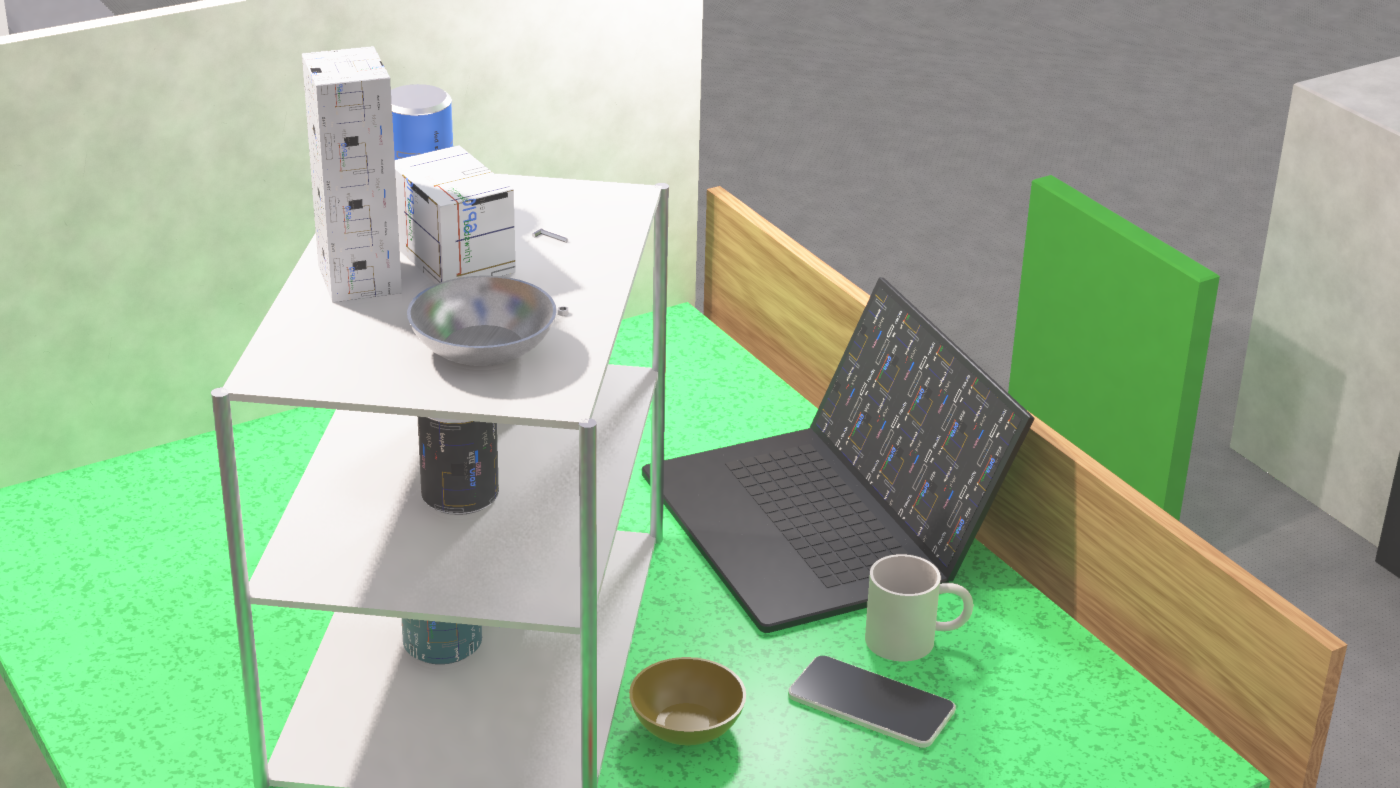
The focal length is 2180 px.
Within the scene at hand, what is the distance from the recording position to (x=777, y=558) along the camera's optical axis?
237.5 centimetres

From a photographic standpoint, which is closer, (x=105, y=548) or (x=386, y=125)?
(x=386, y=125)

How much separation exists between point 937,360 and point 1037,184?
1.616 meters

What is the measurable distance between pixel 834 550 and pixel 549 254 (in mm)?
531

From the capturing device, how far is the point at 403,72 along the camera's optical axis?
2.505 metres

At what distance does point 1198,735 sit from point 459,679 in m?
0.737

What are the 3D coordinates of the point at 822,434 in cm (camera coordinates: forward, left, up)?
(258.4, -14.5, -4.8)

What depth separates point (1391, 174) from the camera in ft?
12.542

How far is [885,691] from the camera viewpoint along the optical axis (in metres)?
2.189

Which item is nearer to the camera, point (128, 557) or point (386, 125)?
point (386, 125)

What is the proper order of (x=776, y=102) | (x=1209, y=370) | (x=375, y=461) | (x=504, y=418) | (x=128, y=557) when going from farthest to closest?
1. (x=776, y=102)
2. (x=1209, y=370)
3. (x=128, y=557)
4. (x=375, y=461)
5. (x=504, y=418)

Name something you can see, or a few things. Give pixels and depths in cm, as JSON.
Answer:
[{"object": "laptop", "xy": [854, 474], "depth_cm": 251.9}, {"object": "box", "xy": [454, 216], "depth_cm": 196.4}]

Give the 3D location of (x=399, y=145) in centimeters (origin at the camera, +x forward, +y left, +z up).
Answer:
(206.6, 28.5, 23.5)

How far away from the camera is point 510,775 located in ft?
6.790

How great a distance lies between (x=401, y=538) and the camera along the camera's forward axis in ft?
6.658

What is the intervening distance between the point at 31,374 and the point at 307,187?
373 mm

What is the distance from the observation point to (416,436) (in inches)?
85.87

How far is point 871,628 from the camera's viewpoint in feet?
7.373
